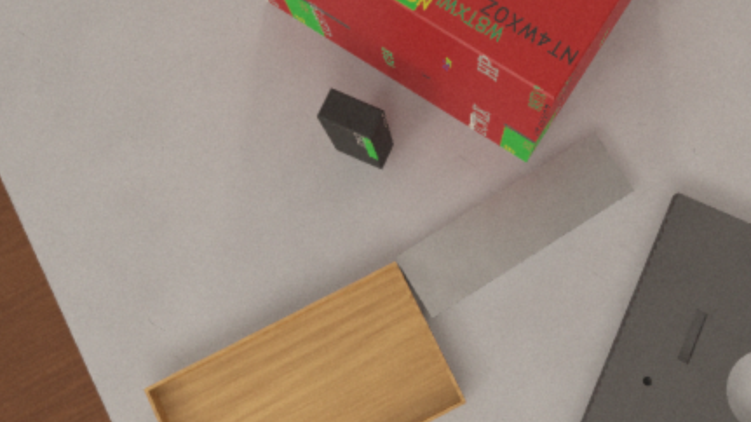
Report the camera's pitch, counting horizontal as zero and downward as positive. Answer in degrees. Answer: 78
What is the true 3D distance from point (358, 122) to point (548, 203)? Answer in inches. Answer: 4.1
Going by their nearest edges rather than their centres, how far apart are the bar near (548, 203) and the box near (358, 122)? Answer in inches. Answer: 1.6
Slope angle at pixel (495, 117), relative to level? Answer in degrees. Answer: 90
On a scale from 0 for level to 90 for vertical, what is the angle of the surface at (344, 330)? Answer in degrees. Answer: 0
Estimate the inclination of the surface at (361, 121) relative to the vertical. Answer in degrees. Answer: 89
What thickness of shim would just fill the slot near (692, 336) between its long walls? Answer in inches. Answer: 0.2
